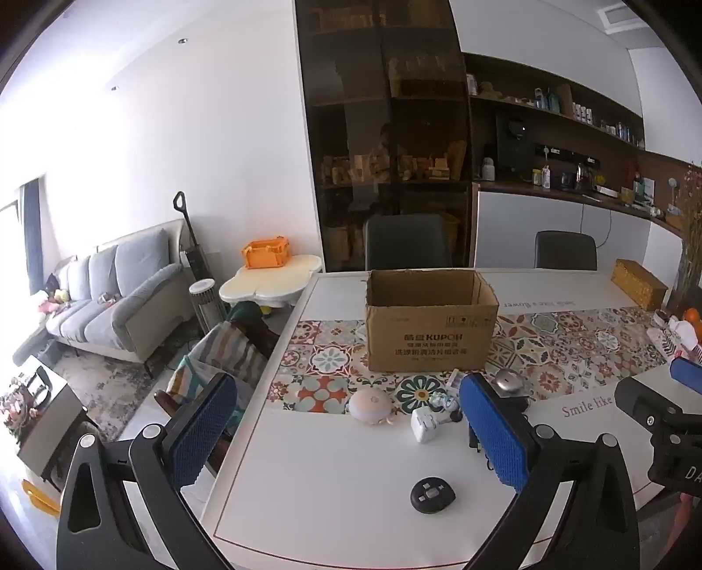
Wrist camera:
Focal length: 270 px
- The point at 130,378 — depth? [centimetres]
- 148.7 centimetres
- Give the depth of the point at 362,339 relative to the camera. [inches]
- 23.9 inches
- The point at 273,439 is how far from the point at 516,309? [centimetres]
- 66.6 centimetres
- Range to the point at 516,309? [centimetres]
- 63.8 centimetres
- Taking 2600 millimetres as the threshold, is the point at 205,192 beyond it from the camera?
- No
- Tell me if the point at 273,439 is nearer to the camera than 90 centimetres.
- Yes
